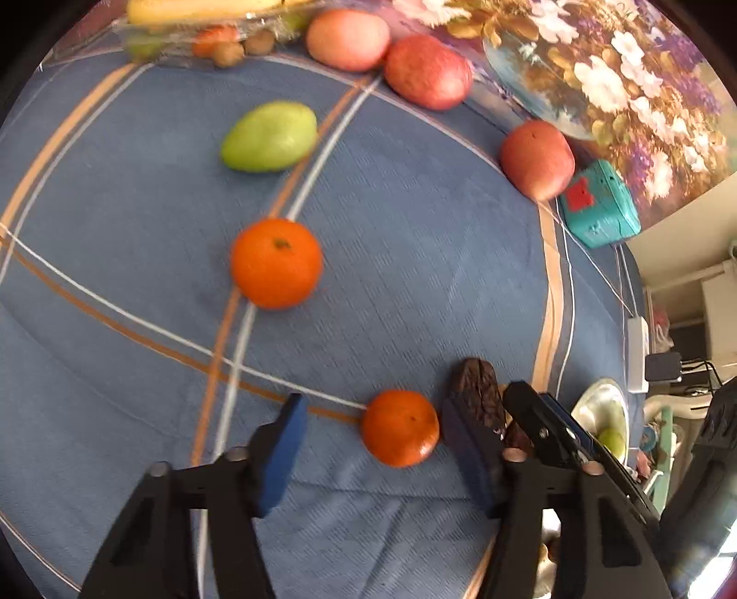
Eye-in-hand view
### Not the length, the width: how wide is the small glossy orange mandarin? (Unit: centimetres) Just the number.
3.6

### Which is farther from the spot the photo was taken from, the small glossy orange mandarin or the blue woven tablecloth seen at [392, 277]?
blue woven tablecloth

